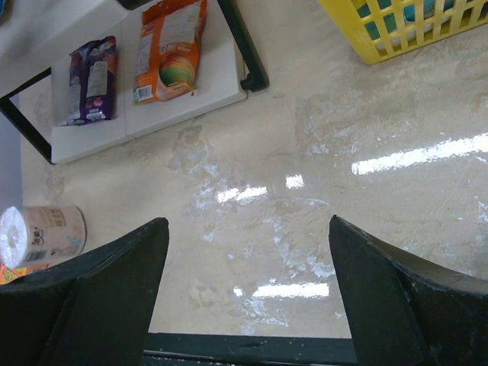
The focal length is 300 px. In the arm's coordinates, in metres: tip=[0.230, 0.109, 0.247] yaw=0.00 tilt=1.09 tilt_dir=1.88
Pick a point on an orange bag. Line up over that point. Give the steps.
Orange bag: at (173, 23)
Going straight down, the gripper lands at: (350, 224)
Offset right in the image ≈ -0.217 m
Offset up in the image ≈ 0.288 m
Image right, in the arm's axes = (cos(yaw), sin(yaw)) = (cos(0.00), sin(0.00)) = (1.000, 0.000)
Image up, in the arm's axes = (-sin(yaw), cos(yaw)) = (0.000, 1.000)
Move = offset right × image right + offset up × image up = -0.217 × (1.000, 0.000) + 0.288 × (0.000, 1.000) = (-0.217, 0.288) m
New position = tip + move = (0.230, 0.109) + (-0.217, 0.288) = (0.013, 0.397) m
Distance to move = √((-0.217)² + 0.288²) = 0.361 m
Already lined up (within 0.02 m)? 0.361 ≥ 0.02, so no
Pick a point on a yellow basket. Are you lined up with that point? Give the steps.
Yellow basket: at (390, 28)
Going straight down, the gripper lands at: (350, 224)
Offset right in the image ≈ 0.062 m
Offset up in the image ≈ 0.174 m
Image right, in the arm's axes = (cos(yaw), sin(yaw)) = (cos(0.00), sin(0.00)) = (1.000, 0.000)
Image up, in the arm's axes = (-sin(yaw), cos(yaw)) = (0.000, 1.000)
Move = offset right × image right + offset up × image up = 0.062 × (1.000, 0.000) + 0.174 × (0.000, 1.000) = (0.062, 0.174) m
New position = tip + move = (0.230, 0.109) + (0.062, 0.174) = (0.292, 0.283) m
Distance to move = √(0.062² + 0.174²) = 0.185 m
Lined up (within 0.02 m)? 0.185 ≥ 0.02, so no
